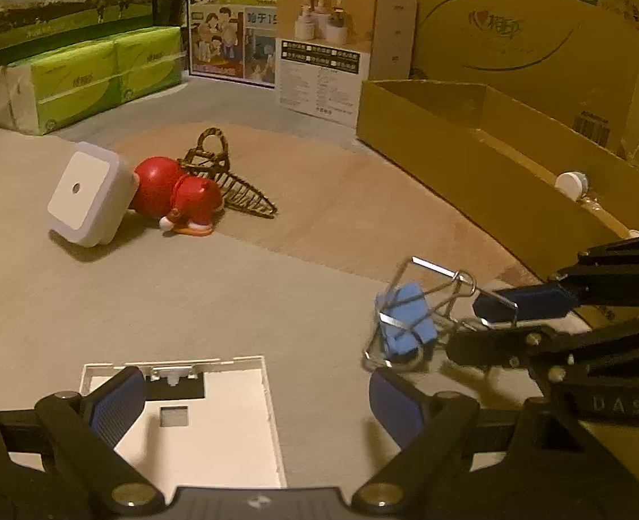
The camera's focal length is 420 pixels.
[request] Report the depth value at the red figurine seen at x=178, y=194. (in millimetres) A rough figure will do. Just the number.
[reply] 267
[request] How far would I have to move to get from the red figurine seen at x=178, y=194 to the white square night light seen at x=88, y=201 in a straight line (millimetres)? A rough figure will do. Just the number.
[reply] 61
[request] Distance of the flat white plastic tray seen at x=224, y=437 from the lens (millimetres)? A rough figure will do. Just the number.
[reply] 162
